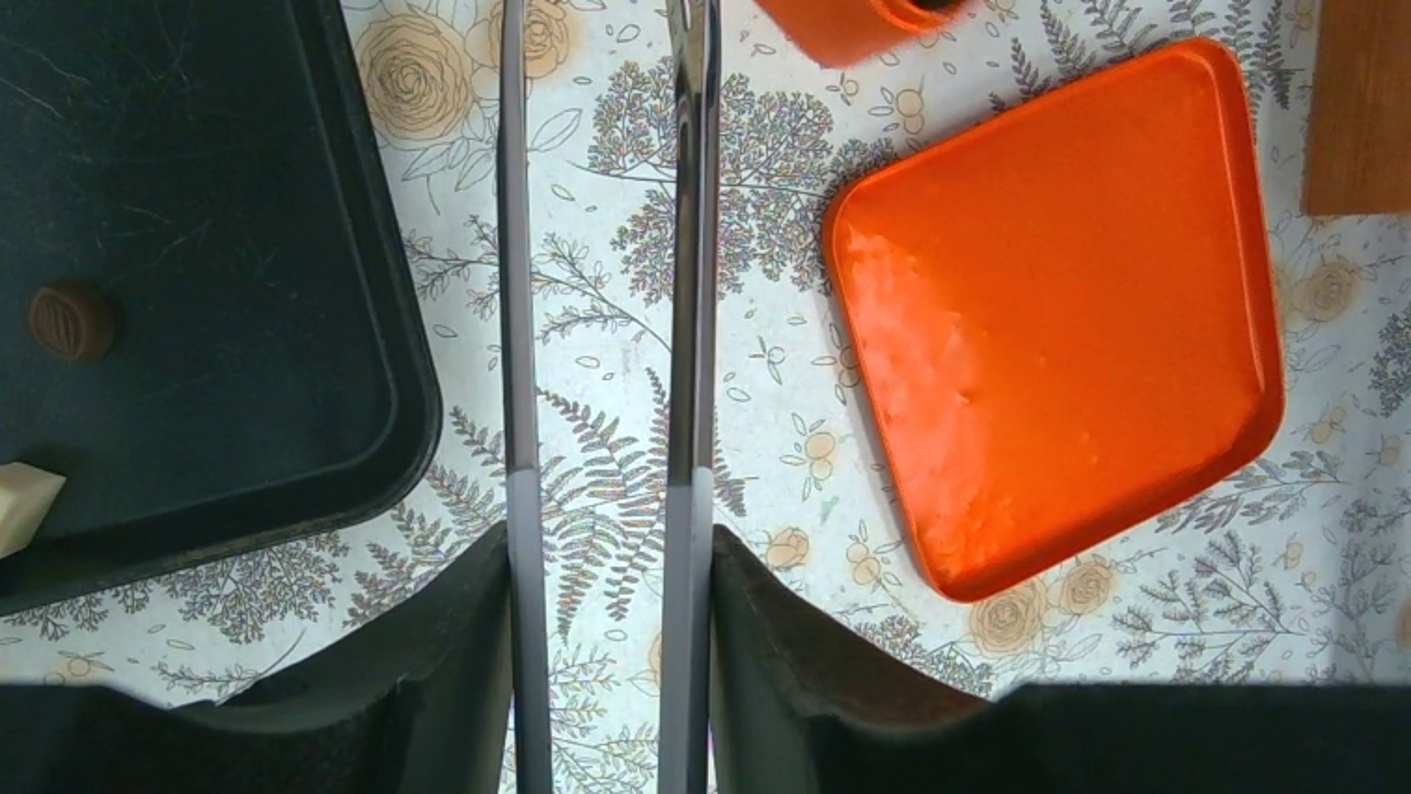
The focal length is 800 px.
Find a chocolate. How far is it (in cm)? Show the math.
Location: (69, 312)
Edges: (71, 284), (71, 360)
Size in pixels = 360 - 284 = 76 px
Physical size ≈ 2.3 cm
Distance from the camera = focal length · physical size / size in pixels = 800 · 2.3 / 76 = 24.2 cm
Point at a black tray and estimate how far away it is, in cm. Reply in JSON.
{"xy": [107, 131], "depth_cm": 24.1}
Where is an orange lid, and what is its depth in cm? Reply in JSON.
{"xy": [1046, 252], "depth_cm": 31.9}
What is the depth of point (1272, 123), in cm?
33.5
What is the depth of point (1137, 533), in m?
0.37
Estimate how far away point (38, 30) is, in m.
0.23
